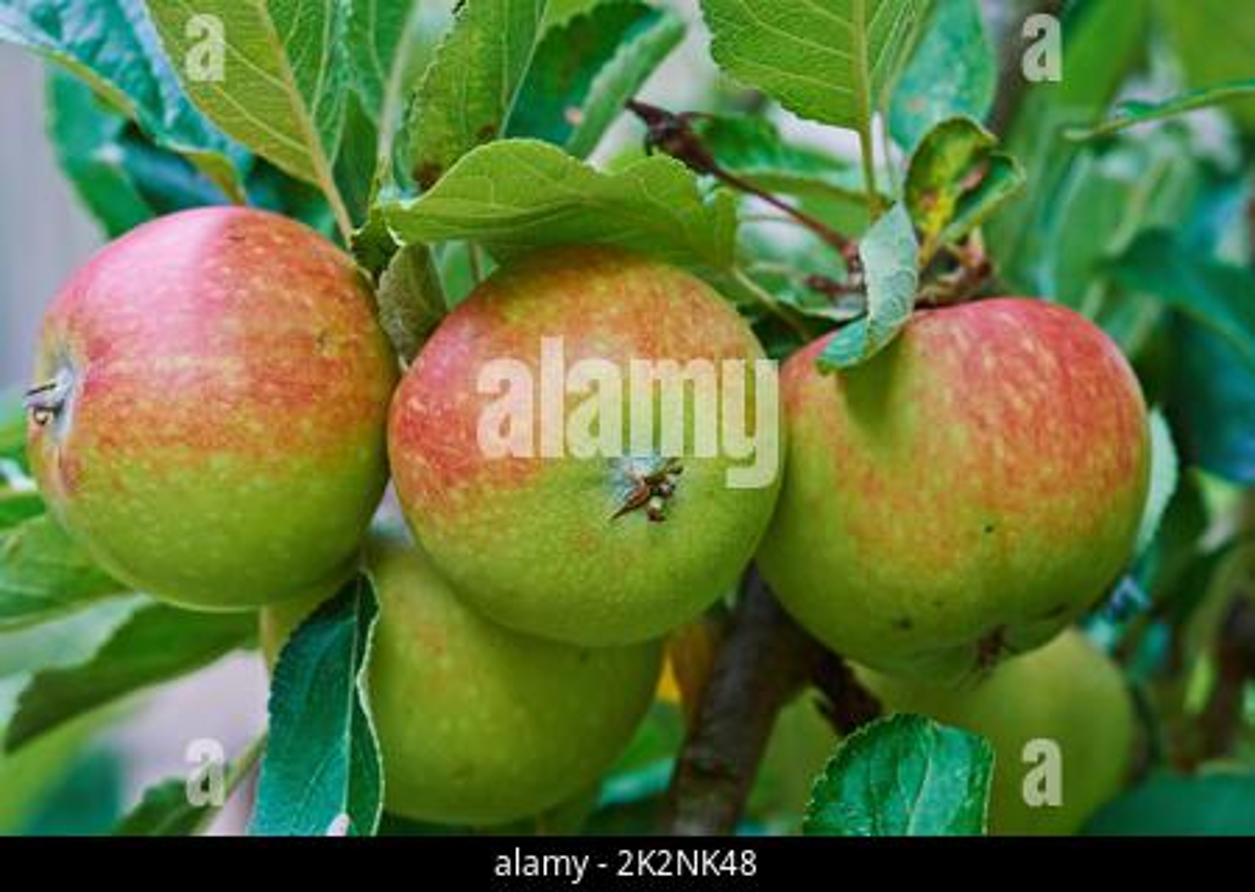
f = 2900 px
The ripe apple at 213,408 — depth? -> Around 51.9cm.
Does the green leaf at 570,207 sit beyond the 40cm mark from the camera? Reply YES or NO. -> YES
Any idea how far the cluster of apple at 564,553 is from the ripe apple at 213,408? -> 6.8cm or so.
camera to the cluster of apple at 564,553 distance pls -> The camera is 51.2cm from the cluster of apple at 564,553.
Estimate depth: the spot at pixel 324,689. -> 55.1cm, roughly.
